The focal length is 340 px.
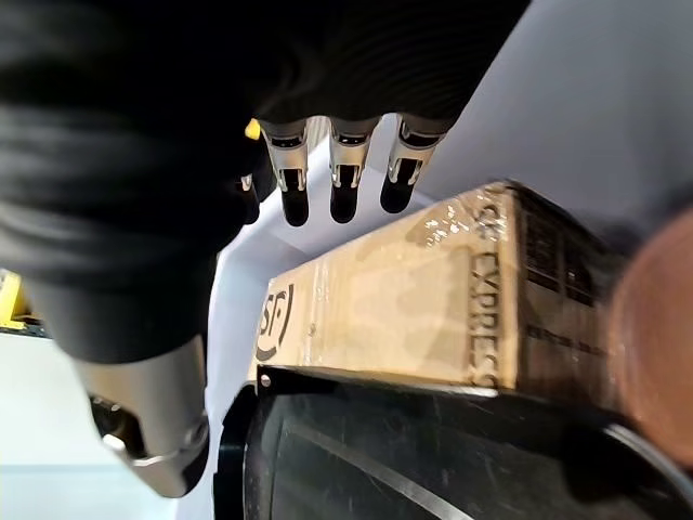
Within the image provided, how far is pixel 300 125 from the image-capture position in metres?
0.118

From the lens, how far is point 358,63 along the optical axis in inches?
2.59

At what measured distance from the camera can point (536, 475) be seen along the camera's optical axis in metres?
0.116

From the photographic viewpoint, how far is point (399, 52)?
0.065 m

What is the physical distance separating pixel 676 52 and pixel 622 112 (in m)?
0.034

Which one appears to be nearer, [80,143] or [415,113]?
[80,143]

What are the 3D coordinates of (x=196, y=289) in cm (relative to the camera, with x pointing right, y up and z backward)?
(-2.5, -0.3, -6.5)

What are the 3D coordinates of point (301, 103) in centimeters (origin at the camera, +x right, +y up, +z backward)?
(-0.6, 3.8, -7.6)

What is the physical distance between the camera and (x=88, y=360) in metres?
0.063

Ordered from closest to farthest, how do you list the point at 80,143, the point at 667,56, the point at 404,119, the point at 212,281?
the point at 80,143, the point at 212,281, the point at 404,119, the point at 667,56

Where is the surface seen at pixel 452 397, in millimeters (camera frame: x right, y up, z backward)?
(50, -49, -139)

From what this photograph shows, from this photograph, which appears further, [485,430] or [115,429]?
[485,430]

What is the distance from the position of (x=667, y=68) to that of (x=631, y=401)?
0.169 meters

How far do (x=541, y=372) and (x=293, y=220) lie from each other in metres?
0.133

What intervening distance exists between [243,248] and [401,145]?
0.830ft

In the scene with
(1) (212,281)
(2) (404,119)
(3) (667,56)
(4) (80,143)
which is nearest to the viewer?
(4) (80,143)

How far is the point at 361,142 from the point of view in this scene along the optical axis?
0.438 ft

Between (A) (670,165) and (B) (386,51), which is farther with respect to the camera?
(A) (670,165)

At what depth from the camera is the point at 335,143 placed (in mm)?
137

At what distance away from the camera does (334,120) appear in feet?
0.400

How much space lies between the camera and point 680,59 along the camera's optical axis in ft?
0.553

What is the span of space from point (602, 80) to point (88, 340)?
0.883ft
